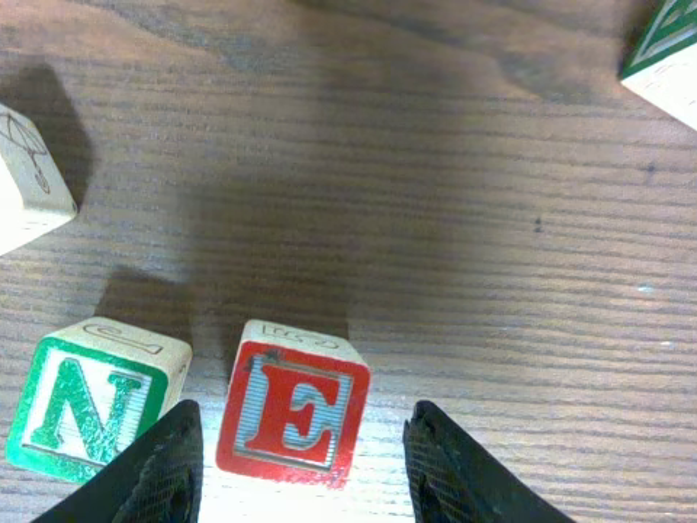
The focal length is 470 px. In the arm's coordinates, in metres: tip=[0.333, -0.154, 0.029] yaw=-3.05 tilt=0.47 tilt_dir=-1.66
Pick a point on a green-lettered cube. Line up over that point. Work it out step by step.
Green-lettered cube: at (693, 70)
Where the gripper would land: (294, 415)
Gap right in the image ≈ 0.100 m
Gap up in the image ≈ 0.082 m
Image right, in the arm's axes = (cos(yaw), sin(yaw)) = (cos(-3.05), sin(-3.05)) = (-0.996, -0.091)
Image up, in the arm's axes = (-sin(yaw), cos(yaw)) = (0.091, -0.996)
Move = gap right × image right + gap up × image up = 0.100 × (-0.996, -0.091) + 0.082 × (0.091, -0.996) = (-0.092, -0.091) m
Target = tip + move = (0.333, -0.154) + (-0.092, -0.091) = (0.241, -0.245) m
Distance to move = √((-0.092)² + (-0.091)²) = 0.129 m
Already lined up (within 0.02 m)? 0.129 ≥ 0.02, so no
